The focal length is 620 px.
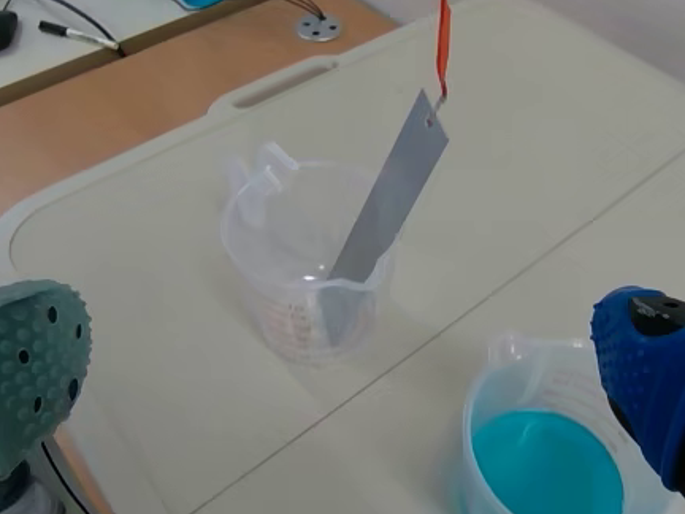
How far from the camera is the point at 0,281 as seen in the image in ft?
1.389

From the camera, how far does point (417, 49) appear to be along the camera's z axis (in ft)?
1.884

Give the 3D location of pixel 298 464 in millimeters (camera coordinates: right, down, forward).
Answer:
(-24, 113, 337)

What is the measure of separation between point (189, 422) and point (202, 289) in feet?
0.305

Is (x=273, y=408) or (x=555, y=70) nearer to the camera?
(x=273, y=408)

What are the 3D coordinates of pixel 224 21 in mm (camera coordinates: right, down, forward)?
(-185, -372, 1021)

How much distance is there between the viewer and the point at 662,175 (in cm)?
46.4

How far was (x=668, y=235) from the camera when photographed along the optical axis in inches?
16.76

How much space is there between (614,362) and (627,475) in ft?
0.715

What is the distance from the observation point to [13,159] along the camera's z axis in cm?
83.7

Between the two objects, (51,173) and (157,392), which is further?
(51,173)

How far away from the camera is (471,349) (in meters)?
0.375

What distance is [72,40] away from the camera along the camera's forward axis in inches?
38.36

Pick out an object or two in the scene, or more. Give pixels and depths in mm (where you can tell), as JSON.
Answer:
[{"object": "plate", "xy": [390, 208], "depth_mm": 321}, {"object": "blue beaker", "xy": [549, 475]}]

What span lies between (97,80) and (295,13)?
32.5cm

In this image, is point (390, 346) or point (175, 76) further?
point (175, 76)

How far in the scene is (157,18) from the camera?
1.008m

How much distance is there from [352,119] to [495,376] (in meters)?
0.296
